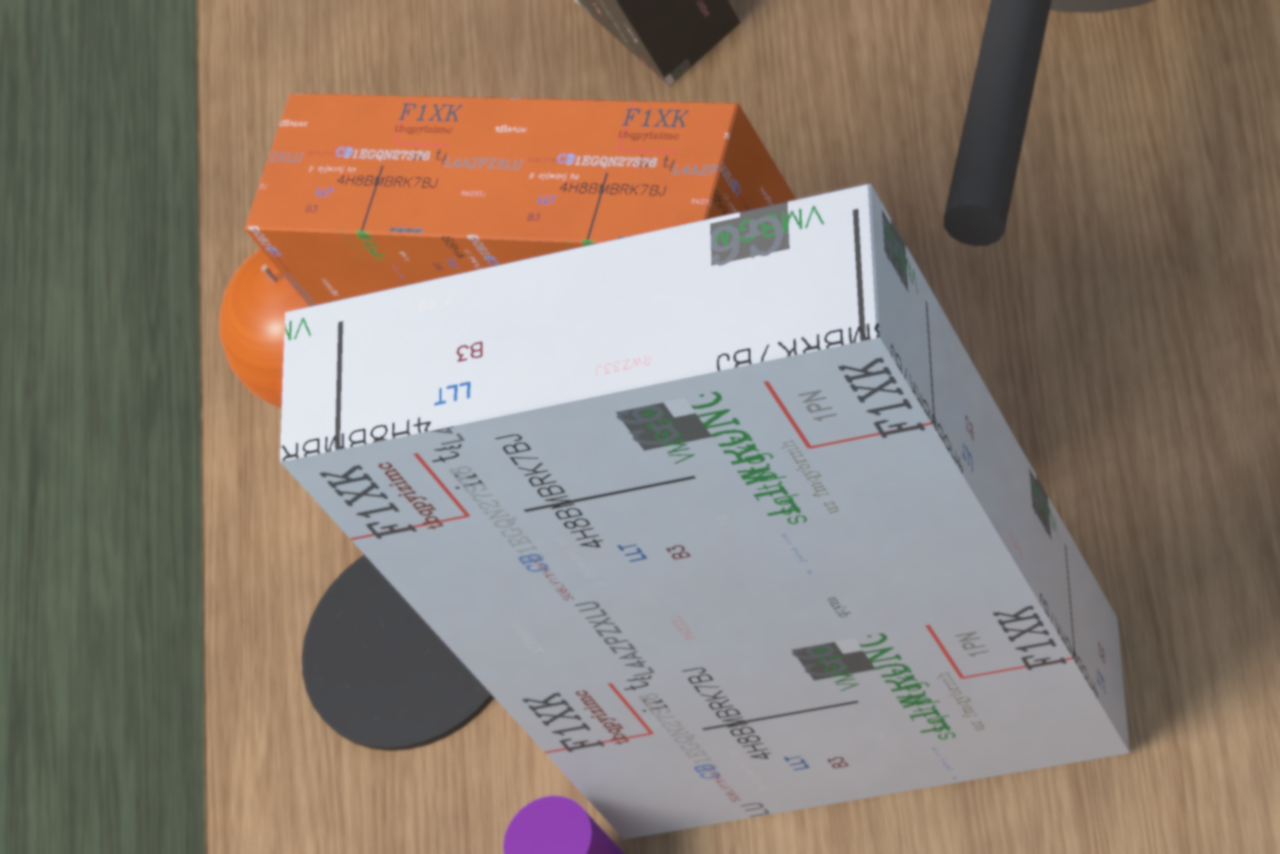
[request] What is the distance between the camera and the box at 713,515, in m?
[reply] roughly 1.2 meters
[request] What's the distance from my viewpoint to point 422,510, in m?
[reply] roughly 1.2 meters
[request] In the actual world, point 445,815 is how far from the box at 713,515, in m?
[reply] roughly 0.3 meters
